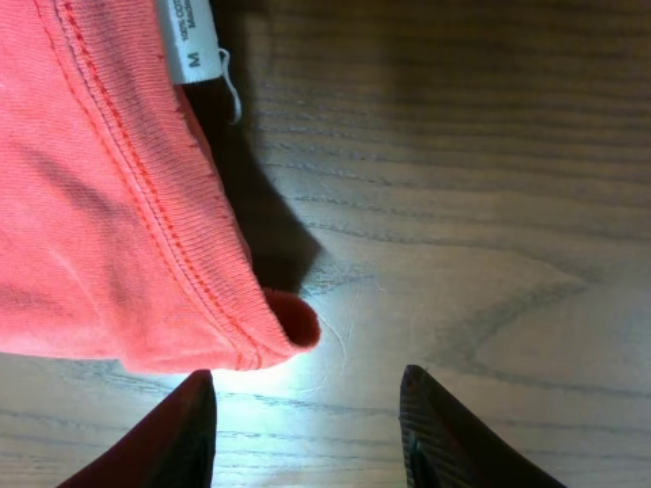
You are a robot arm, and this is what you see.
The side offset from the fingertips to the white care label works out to 30 mm left.
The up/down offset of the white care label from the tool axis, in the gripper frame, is 75 mm up.
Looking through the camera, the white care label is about 112 mm away.
